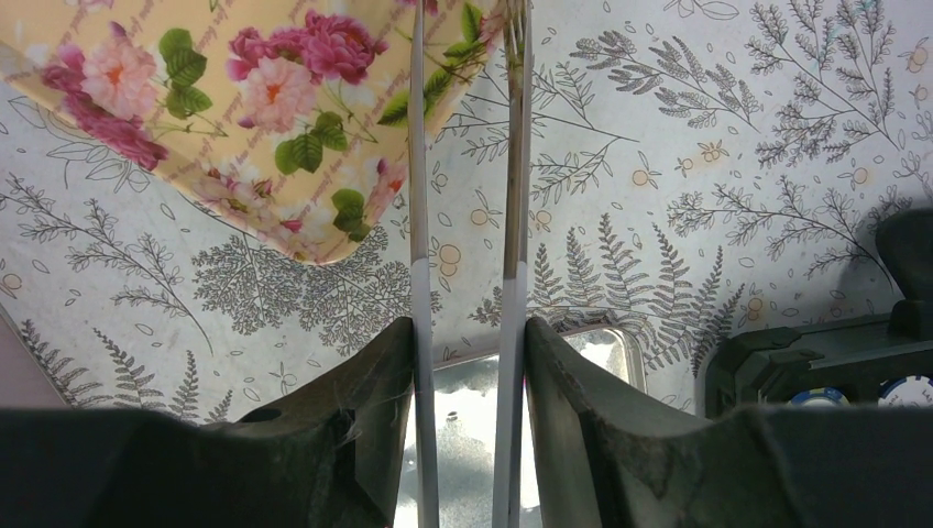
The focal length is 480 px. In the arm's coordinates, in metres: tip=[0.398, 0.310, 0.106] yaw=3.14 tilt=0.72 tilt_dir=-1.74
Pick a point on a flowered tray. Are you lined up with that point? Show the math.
Flowered tray: pixel (241, 92)
Spot straight below the gripper: (443, 274)
Offset right in the picture ≈ -0.090 m
Offset up in the picture ≈ 0.087 m
Picture right, in the arm's axes = (cos(yaw), sin(yaw)) = (cos(3.14), sin(3.14)) = (-1.000, 0.002)
Picture up, in the arm's axes = (-sin(yaw), cos(yaw)) = (-0.002, -1.000)
Move = offset right × picture right + offset up × picture up = -0.090 × (-1.000, 0.002) + 0.087 × (-0.002, -1.000) = (0.090, -0.087) m
Goal = tip + move = (0.398, 0.310) + (0.090, -0.087) = (0.488, 0.223) m
Distance to move = √(0.090² + (-0.087)²) = 0.125 m
Lined up (within 0.02 m)? 0.125 ≥ 0.02, so no
